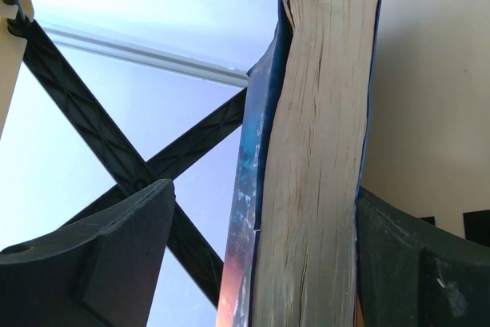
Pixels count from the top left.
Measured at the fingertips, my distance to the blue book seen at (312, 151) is 1.4 in.
